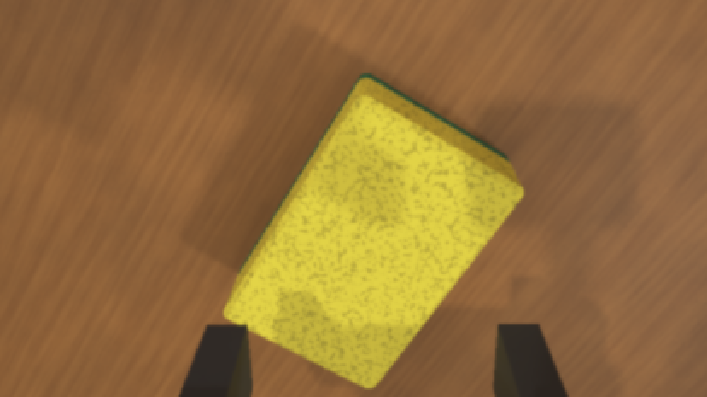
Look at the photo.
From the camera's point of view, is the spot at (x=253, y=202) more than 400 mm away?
no
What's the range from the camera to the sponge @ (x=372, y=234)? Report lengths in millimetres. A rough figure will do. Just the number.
218
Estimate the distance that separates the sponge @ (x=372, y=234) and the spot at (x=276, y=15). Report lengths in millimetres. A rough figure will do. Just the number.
81
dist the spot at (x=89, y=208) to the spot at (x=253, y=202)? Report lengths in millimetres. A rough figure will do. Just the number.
64
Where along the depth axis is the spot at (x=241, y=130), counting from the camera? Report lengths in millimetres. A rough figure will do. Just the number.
238
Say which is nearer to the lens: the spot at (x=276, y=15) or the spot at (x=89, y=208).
spot at (x=276, y=15)
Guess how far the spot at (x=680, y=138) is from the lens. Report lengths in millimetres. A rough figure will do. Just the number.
232
